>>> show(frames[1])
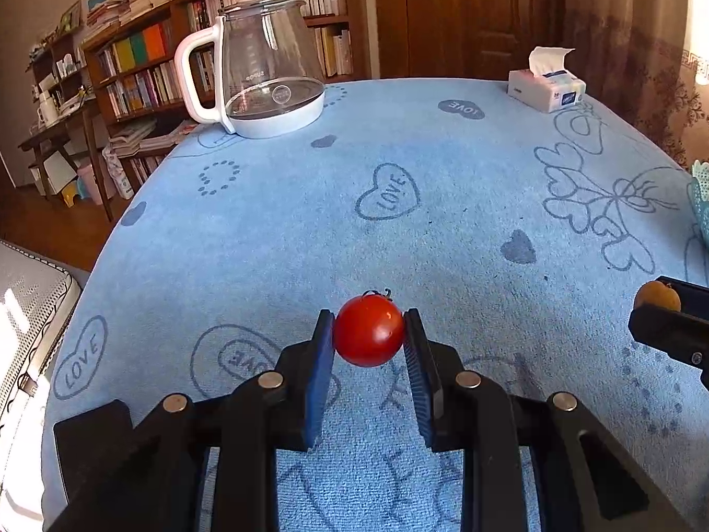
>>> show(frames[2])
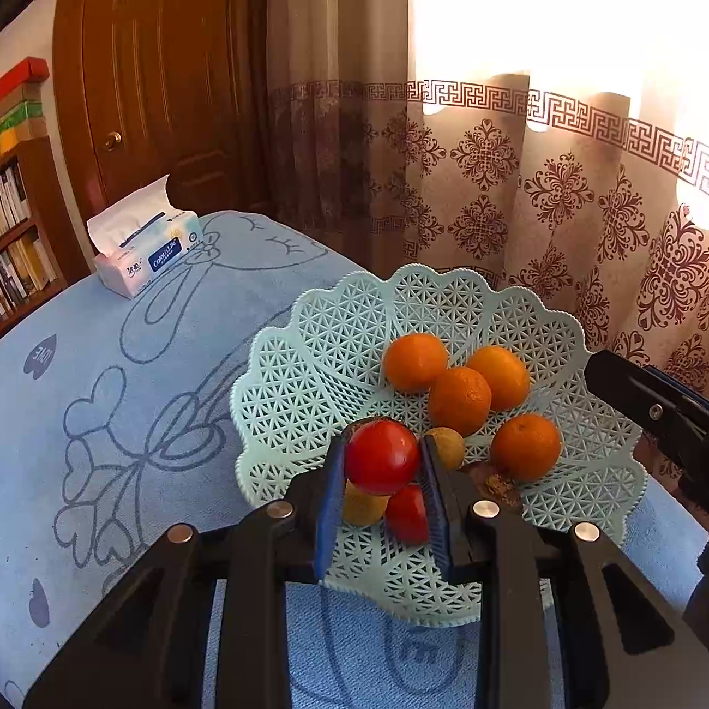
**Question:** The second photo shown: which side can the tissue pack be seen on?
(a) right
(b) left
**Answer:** b

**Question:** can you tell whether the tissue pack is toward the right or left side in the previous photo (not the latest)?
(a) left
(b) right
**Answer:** b

